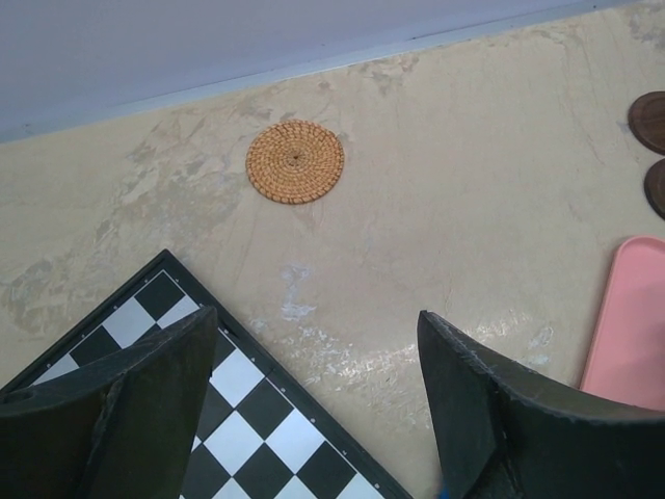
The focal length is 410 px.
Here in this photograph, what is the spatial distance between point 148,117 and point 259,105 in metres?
0.132

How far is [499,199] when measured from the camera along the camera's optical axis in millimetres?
431

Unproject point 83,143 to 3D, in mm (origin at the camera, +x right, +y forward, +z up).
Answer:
(-295, 462, 125)

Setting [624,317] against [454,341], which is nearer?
[454,341]

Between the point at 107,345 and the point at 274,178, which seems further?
the point at 274,178

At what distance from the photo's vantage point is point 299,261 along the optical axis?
16.02 inches

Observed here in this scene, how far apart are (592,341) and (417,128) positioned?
0.284 metres

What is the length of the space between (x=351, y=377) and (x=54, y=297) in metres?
0.300

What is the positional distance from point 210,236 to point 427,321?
330 millimetres

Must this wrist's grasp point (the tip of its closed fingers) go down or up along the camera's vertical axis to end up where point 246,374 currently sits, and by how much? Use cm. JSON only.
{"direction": "down", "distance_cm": 8.0}

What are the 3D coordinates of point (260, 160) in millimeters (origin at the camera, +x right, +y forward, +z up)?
(-87, 446, 101)

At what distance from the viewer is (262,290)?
1.300 ft

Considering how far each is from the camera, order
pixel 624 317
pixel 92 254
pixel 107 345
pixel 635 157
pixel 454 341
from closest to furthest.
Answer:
pixel 454 341, pixel 107 345, pixel 624 317, pixel 92 254, pixel 635 157

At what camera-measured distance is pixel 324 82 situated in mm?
492

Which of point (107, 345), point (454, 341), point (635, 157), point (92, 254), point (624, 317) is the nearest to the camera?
point (454, 341)

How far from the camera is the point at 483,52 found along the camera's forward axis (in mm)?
508

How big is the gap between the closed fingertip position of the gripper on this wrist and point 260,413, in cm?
22.5

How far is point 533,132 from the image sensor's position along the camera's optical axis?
462 mm

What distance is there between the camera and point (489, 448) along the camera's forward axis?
8.0 cm

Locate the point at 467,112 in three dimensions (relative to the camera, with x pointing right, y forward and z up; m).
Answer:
(0.150, 0.473, 0.164)

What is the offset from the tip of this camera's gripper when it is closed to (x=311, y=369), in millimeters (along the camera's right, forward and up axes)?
(-17, 221, -82)

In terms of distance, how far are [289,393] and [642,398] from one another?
313 mm

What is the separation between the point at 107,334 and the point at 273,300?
15.0 centimetres

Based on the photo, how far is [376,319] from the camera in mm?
385

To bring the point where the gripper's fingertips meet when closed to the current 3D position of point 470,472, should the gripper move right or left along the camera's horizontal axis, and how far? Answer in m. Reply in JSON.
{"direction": "right", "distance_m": 0.038}

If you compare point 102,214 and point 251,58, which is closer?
point 102,214

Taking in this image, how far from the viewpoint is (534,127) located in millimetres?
465
